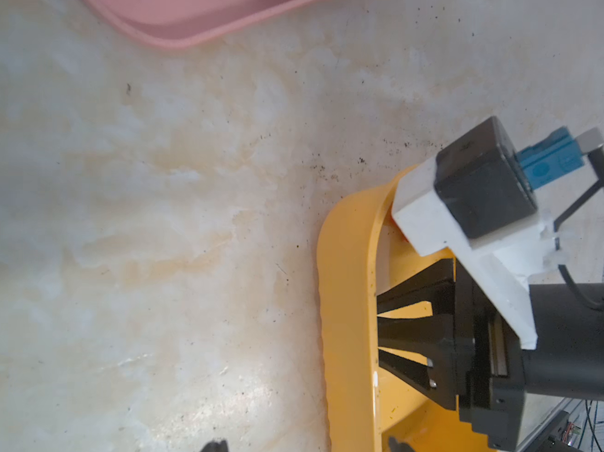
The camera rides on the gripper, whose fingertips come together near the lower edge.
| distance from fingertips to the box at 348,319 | 3.5 in |
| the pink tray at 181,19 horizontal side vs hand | Left |
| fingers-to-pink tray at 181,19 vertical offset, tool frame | Up by 4.8 in |
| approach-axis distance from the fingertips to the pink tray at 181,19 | 4.6 in |
